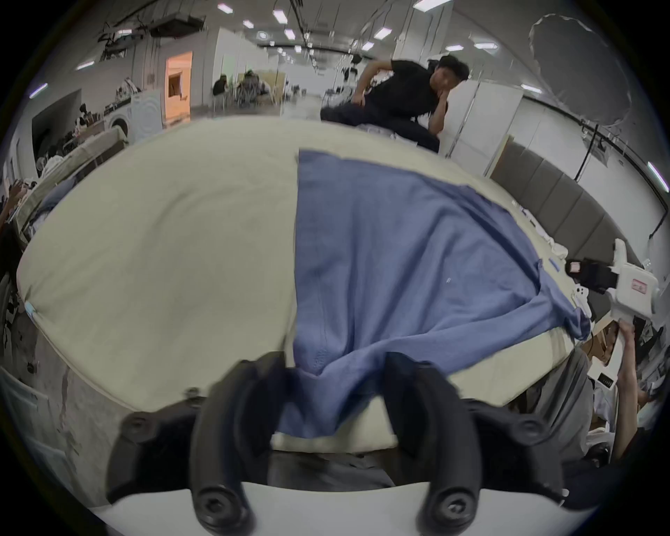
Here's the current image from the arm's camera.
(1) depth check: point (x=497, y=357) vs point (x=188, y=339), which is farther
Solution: Point (x=497, y=357).
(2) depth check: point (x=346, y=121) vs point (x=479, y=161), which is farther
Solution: Point (x=479, y=161).
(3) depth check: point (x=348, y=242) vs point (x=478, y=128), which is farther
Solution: Point (x=478, y=128).
